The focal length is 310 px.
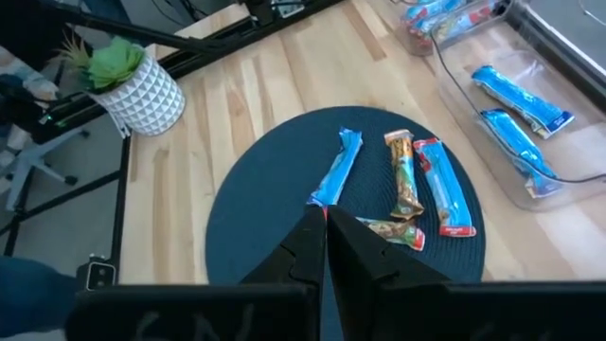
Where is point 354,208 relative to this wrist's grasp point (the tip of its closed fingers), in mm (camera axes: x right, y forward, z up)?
(62, 307, -37)

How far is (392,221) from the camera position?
1.281 feet

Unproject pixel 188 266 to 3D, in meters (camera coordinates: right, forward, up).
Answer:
(-0.168, 0.461, -0.149)

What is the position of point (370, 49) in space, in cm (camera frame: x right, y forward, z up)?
(12.5, 55.1, 21.1)

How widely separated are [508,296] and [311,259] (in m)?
0.039

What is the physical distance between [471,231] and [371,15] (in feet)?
1.458

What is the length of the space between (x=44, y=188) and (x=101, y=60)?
213.0 centimetres

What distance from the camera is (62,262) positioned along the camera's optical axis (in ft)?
5.569

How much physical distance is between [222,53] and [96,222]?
5.203ft

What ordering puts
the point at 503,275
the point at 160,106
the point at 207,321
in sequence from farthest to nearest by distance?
the point at 160,106 → the point at 503,275 → the point at 207,321

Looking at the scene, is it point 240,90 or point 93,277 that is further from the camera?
point 240,90

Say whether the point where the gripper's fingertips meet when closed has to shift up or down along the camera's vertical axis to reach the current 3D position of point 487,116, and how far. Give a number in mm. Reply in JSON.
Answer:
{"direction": "up", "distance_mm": 86}

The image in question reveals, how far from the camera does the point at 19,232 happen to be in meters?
1.941

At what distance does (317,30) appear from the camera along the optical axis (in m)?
0.623

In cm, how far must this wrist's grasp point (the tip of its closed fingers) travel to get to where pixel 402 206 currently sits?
29.1

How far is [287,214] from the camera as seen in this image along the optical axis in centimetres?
44.6

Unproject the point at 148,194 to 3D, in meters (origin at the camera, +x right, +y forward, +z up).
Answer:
(-0.278, 0.559, -0.049)

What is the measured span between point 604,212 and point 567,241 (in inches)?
1.98

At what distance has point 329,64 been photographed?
0.567 m

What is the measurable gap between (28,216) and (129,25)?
208.5 centimetres

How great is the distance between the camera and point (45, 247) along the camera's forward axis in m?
1.798

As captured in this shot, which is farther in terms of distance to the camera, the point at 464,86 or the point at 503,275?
the point at 464,86

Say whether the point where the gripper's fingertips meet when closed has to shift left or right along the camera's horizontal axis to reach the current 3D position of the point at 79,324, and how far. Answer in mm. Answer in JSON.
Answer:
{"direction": "left", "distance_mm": 35}

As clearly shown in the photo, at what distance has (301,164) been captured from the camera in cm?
47.8

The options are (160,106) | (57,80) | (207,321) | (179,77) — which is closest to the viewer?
(207,321)

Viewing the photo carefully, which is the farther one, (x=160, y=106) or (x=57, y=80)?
(x=57, y=80)

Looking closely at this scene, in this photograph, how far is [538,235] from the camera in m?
0.337
